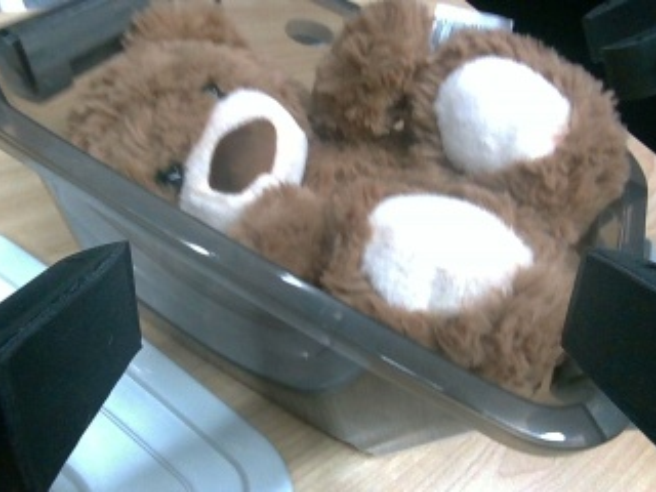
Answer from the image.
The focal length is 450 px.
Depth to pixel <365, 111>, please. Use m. 0.188 meters.
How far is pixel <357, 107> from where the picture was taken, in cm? The camera is 18.8 centimeters from pixel <357, 107>.
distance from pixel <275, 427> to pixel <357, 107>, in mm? About 157 millimeters.
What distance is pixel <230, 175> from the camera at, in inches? Roughly 6.5 inches.
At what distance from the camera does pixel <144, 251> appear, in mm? Looks like 173 millimeters.
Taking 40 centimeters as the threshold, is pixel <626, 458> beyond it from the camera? No
